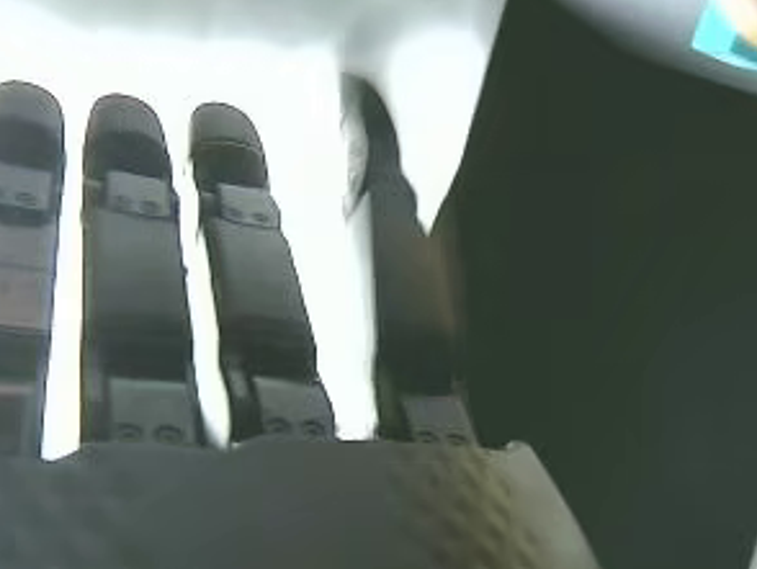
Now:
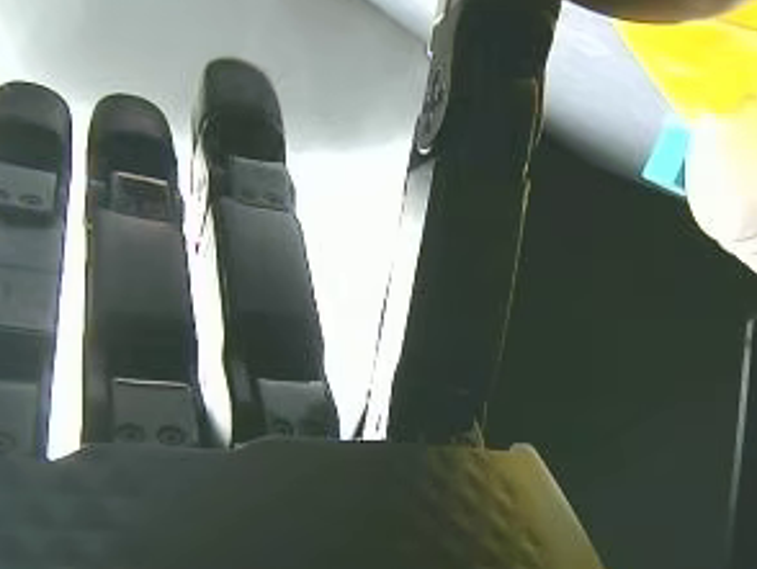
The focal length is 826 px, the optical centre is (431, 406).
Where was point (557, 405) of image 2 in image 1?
[607, 321]
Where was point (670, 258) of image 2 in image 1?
[726, 148]
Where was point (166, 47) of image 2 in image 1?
out of view
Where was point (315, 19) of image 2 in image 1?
out of view
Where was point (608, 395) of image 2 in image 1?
[664, 306]
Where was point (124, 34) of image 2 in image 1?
out of view
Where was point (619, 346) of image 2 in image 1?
[673, 251]
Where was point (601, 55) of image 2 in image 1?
out of view
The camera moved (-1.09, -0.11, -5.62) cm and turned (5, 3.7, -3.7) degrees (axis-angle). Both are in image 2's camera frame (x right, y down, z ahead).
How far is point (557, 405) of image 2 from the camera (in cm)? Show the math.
Same point in image 1: (607, 321)
Lens distortion: small
With the camera's turn undone = (607, 321) rotated by (-5, -3.7, 3.7) degrees = (554, 404)
Shift in x = 554 - 557 = -3 px, too small to triangulate
Depth by eye ≈ 76.1 cm
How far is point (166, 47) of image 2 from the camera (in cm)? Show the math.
Same point in image 1: out of view, so can't triangulate
Depth by eye ≈ 35.2 cm
